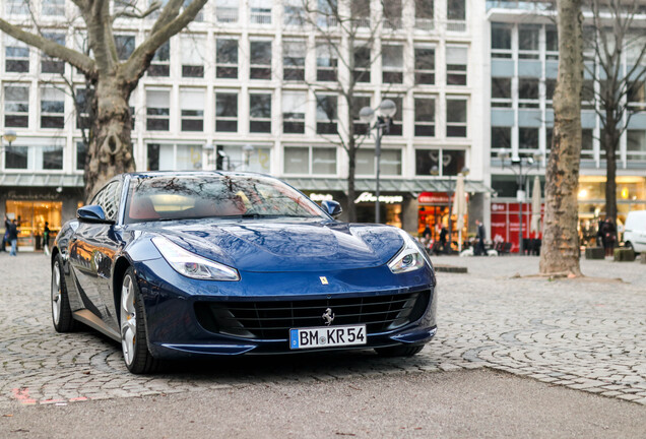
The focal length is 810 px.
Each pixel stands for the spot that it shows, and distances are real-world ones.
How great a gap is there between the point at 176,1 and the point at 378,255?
13.3 m

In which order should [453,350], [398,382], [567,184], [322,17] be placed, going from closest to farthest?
1. [398,382]
2. [453,350]
3. [567,184]
4. [322,17]

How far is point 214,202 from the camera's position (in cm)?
600

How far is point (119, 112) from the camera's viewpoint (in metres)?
16.5

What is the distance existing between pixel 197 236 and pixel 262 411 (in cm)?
143

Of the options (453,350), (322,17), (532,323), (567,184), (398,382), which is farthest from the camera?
(322,17)

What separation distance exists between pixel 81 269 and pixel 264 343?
2299mm

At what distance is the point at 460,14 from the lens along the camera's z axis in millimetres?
48875

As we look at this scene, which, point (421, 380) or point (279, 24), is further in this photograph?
point (279, 24)

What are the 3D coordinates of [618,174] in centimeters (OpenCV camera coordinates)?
(1782, -273, 4906)

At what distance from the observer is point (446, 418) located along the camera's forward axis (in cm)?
380

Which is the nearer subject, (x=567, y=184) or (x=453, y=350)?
(x=453, y=350)

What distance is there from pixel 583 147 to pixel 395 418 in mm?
47728

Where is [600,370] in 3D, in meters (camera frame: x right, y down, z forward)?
(1.75, 0.95, 5.12)

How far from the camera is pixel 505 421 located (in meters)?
3.74

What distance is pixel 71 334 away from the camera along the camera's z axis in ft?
23.2

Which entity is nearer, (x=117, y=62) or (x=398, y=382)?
(x=398, y=382)

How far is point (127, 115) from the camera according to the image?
16766 mm

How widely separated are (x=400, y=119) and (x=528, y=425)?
44286 millimetres

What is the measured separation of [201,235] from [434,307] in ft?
5.09

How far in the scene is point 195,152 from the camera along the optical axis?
46.2 m

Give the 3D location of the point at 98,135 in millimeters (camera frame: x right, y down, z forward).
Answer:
(-4647, -1731, 16781)

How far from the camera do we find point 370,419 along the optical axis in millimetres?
3789
